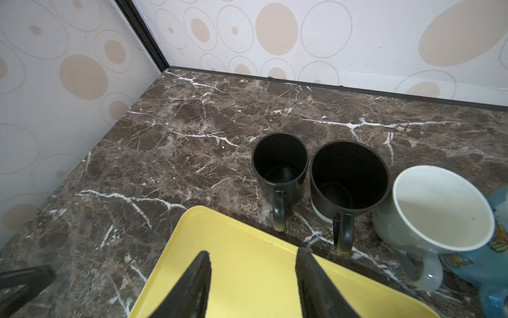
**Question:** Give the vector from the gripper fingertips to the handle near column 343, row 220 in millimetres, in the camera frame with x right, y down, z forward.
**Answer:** (101, 16, 104)

